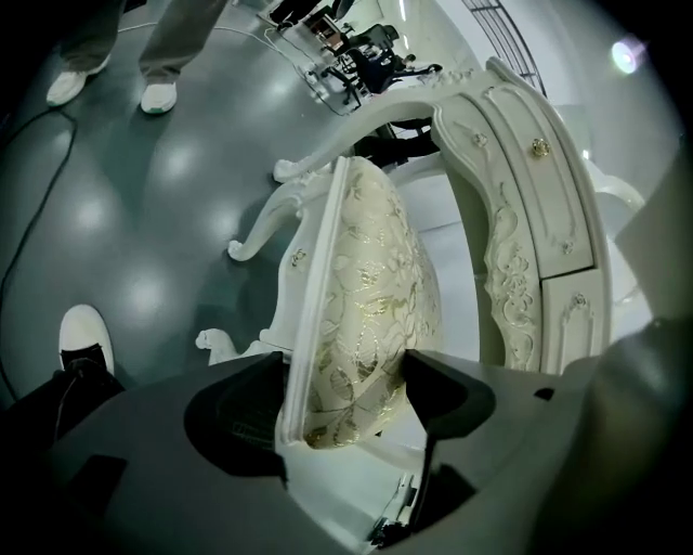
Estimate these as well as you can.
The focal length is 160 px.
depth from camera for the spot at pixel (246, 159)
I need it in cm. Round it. 49cm
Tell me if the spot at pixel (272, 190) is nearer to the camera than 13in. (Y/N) N
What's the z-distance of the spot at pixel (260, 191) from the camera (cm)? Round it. 53cm
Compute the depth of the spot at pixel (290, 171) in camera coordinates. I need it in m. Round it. 0.51m
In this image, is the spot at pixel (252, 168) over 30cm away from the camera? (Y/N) Y
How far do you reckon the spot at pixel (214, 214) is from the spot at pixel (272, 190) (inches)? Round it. 10in
